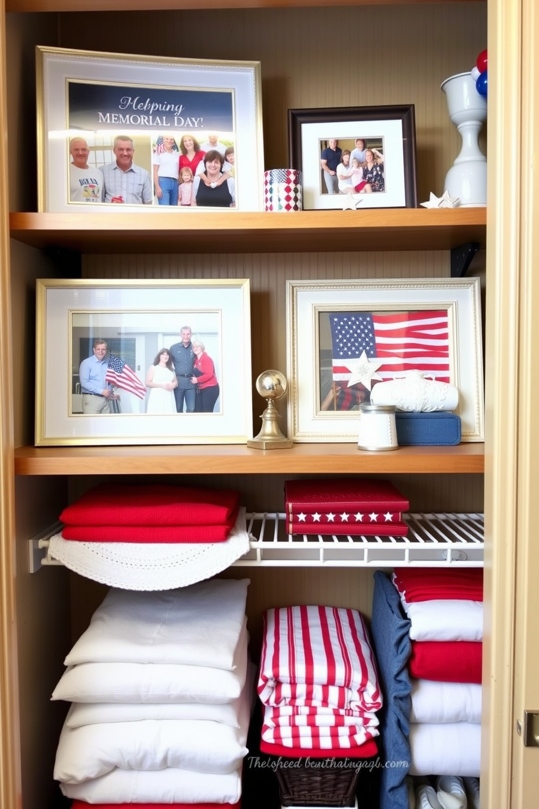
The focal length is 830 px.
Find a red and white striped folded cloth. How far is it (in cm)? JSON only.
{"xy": [318, 659], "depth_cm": 155.1}
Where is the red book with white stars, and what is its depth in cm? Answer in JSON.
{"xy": [344, 506], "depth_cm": 154.2}
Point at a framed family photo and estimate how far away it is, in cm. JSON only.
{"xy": [148, 132], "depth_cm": 161.5}
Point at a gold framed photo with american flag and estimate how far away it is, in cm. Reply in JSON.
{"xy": [143, 362], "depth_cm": 161.7}
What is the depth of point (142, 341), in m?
1.615
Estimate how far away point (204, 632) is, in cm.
154.3
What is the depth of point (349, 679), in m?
1.520
